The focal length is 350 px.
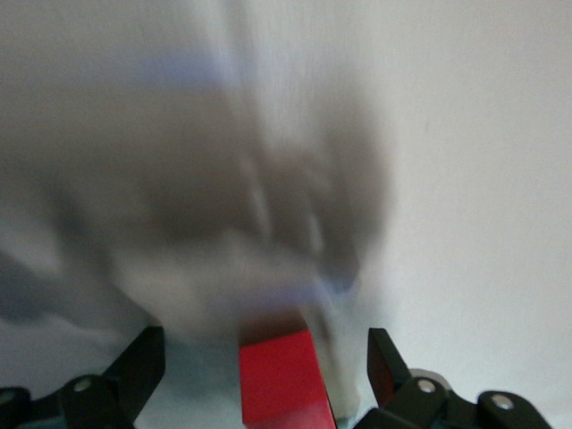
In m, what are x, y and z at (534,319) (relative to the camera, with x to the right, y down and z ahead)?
(0.135, 0.056, 0.189)

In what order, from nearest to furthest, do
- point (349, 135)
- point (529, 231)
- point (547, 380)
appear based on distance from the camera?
point (349, 135) < point (529, 231) < point (547, 380)

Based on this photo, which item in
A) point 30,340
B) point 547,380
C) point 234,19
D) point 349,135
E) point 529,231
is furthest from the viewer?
point 547,380

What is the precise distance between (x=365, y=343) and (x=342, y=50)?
0.134 metres

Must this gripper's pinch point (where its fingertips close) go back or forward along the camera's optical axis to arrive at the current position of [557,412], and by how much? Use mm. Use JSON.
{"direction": "forward", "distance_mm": 108}

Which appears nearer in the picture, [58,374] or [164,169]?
[164,169]

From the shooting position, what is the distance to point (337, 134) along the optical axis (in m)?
0.104

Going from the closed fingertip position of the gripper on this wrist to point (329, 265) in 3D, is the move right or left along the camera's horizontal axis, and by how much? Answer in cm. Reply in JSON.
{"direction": "right", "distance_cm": 2.6}

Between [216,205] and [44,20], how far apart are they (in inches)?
2.41

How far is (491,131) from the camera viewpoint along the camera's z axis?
115 millimetres

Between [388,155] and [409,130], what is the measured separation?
10 millimetres

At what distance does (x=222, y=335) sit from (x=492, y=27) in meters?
0.142

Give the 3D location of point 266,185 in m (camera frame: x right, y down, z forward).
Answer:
(-0.007, -0.010, 0.110)

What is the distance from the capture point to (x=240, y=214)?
4.51 inches

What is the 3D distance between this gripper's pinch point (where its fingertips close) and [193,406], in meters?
0.049

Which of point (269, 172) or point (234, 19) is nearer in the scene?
point (234, 19)

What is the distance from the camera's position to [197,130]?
0.096m

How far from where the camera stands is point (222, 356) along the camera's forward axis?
0.153 m

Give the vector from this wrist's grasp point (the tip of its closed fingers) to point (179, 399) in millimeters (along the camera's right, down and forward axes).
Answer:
(-43, 26, 2)

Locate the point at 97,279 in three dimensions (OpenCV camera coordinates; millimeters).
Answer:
(-65, 21, 117)

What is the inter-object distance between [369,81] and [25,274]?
12.2cm

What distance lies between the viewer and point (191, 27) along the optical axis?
0.082 m

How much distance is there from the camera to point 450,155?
117 millimetres

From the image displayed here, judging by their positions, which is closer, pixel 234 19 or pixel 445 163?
pixel 234 19

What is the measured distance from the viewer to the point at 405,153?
114 millimetres

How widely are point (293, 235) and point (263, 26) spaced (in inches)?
2.61

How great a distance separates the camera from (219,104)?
0.306ft
